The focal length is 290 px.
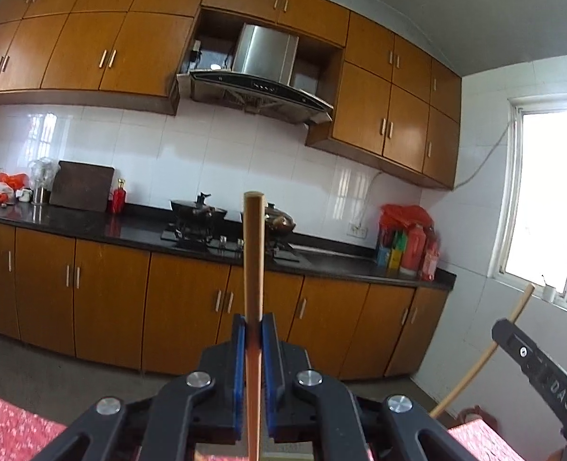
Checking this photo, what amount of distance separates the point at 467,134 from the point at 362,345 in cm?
174.2

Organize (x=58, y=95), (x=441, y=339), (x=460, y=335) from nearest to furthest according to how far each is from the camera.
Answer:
(x=58, y=95), (x=460, y=335), (x=441, y=339)

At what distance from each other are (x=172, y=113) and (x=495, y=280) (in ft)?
7.517

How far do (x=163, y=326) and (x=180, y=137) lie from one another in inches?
45.19

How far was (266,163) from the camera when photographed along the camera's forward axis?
189.6 centimetres

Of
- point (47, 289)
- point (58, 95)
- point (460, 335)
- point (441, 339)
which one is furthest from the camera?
point (441, 339)

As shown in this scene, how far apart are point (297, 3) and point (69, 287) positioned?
2064 mm

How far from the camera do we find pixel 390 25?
5.411 ft

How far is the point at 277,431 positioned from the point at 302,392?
0.043 ft

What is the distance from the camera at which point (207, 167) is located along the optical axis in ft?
5.855

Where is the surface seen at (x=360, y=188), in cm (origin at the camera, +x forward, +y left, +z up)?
(213.4, -57.7, 31.4)

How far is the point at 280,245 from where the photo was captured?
1787mm

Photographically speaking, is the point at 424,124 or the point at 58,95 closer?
the point at 58,95

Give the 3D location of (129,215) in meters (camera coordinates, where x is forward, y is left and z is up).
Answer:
(1.658, 0.958, 0.110)

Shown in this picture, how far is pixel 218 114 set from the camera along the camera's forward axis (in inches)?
69.30

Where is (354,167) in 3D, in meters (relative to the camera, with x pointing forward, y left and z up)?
(2.097, -0.530, 0.468)

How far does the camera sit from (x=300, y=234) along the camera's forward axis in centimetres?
203.6

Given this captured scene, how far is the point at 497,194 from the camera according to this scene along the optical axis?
1.571 meters

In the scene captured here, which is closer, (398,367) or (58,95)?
(58,95)

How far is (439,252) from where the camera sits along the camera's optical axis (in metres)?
2.025

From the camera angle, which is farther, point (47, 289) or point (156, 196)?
point (156, 196)

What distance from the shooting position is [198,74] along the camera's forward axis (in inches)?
50.03

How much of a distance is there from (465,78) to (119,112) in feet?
8.634
